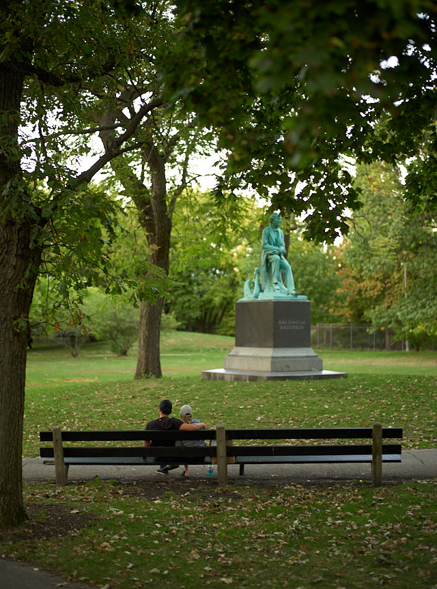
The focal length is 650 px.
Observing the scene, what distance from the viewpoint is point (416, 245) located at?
28.8m

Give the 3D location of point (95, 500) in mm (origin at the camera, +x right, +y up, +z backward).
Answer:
(-1337, -2249, -7039)

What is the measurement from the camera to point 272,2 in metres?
3.27

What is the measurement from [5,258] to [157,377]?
14204 millimetres

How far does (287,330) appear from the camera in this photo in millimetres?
19234

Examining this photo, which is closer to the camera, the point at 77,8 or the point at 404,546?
the point at 404,546

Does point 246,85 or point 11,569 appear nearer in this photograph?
point 246,85

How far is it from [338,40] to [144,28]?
7.24 metres

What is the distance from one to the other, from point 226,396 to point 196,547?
31.2ft

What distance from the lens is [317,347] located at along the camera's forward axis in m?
48.7

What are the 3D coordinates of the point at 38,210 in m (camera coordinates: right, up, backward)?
(-1.70, 0.79, -6.11)

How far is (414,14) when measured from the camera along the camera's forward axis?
2.61 m

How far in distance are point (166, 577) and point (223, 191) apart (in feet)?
16.0

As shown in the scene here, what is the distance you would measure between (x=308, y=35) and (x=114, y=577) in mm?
4166

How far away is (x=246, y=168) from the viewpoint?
620 cm

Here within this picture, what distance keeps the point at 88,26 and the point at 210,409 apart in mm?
8422

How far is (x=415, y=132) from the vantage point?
7926 millimetres

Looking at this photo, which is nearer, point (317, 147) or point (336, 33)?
point (336, 33)

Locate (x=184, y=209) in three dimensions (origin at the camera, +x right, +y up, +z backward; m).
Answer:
(-1.24, 3.07, -23.23)

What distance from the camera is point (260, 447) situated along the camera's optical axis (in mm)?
7602

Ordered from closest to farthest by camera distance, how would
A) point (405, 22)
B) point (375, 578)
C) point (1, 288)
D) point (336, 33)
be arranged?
1. point (405, 22)
2. point (336, 33)
3. point (375, 578)
4. point (1, 288)

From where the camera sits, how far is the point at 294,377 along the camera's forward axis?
17766 mm

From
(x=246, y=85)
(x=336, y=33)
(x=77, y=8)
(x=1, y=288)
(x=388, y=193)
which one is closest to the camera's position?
(x=336, y=33)
